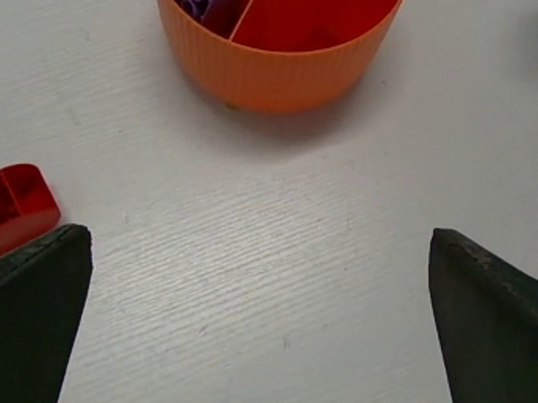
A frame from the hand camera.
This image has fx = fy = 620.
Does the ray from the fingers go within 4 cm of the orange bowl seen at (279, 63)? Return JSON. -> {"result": false}
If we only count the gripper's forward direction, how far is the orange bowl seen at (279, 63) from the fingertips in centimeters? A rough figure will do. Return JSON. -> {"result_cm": 17}
